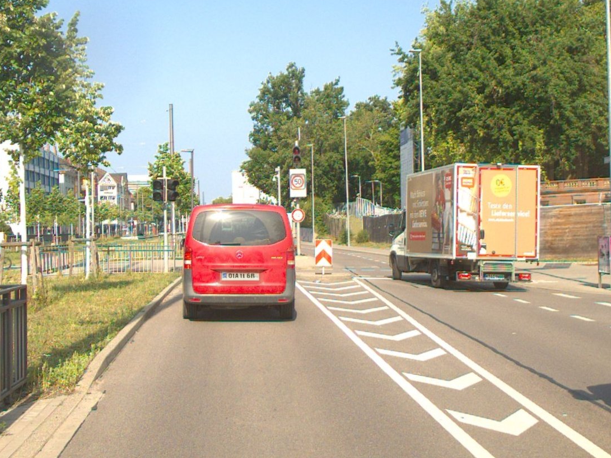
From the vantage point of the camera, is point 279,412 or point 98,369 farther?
point 98,369

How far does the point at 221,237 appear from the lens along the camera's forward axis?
14052 millimetres

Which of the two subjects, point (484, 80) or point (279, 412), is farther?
point (484, 80)

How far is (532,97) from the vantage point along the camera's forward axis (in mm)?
54668

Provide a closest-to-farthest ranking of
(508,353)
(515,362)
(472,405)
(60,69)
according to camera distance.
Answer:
(472,405)
(515,362)
(508,353)
(60,69)

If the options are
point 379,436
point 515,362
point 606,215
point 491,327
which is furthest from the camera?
point 606,215

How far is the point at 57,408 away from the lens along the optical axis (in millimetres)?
7495

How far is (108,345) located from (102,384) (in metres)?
2.14

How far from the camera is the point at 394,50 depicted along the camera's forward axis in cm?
5972

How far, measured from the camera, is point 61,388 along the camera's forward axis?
8.32 meters

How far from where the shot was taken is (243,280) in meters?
14.1

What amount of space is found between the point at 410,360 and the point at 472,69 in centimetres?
4693

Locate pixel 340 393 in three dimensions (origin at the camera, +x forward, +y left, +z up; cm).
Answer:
(837, -32, -144)

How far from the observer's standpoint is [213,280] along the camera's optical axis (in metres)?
14.1

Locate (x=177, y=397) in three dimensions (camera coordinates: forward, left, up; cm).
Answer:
(817, 116, -146)

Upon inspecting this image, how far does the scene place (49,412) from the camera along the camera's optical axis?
24.3 ft

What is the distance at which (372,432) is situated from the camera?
22.4ft

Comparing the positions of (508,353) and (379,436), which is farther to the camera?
(508,353)

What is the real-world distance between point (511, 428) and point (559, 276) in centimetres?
2019

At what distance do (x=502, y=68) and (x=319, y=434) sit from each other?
53.6 m

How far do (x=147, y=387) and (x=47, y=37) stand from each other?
9928 mm

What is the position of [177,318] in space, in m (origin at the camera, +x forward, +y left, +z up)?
(15.05, 2.15, -1.43)

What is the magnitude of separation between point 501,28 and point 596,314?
4679 cm
